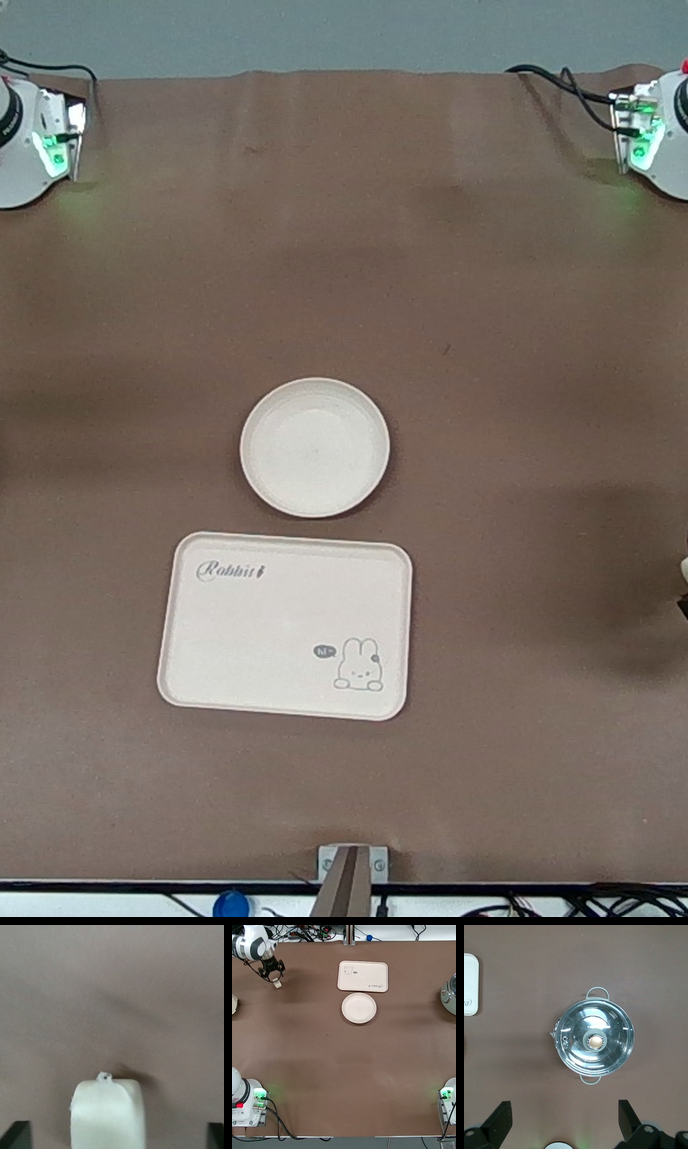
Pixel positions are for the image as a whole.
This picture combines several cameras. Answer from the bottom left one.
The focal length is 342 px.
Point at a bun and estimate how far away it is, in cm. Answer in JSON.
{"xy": [108, 1140], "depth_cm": 16.7}
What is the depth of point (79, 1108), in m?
0.166
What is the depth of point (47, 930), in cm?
18.3
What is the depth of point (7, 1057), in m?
0.203
